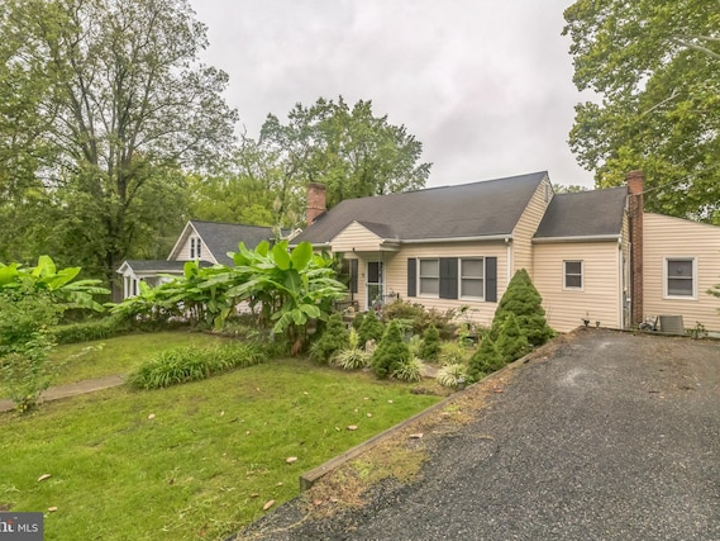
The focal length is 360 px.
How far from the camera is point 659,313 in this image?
1144 cm

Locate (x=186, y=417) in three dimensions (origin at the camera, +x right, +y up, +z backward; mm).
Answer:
(-2453, -2075, -5115)

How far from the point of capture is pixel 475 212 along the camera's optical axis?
492 inches

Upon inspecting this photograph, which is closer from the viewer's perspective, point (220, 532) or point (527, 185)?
point (220, 532)

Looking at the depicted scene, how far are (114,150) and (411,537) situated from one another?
2179cm

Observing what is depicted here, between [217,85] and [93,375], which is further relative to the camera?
[217,85]

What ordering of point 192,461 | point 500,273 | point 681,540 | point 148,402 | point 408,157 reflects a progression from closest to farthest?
point 681,540, point 192,461, point 148,402, point 500,273, point 408,157

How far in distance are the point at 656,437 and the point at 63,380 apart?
968 centimetres

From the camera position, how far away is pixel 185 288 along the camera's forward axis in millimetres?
9821

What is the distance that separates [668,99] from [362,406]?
656 inches

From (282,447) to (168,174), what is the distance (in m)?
19.2

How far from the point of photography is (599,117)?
1577 centimetres

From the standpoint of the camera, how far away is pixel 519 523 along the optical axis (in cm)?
240

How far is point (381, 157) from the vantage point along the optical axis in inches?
1068

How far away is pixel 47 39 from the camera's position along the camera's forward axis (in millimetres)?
15746

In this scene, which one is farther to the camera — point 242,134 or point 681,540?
point 242,134

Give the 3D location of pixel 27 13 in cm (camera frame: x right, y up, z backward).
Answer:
(-1401, 1082, -1521)

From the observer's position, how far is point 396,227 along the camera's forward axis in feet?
45.1

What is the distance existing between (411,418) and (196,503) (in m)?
2.26

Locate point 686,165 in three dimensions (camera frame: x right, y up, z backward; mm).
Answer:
(13828, 4457, -15262)

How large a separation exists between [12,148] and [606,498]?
22.0m

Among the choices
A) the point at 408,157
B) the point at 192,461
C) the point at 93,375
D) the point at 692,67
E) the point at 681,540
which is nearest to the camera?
the point at 681,540

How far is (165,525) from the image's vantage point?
2.74m
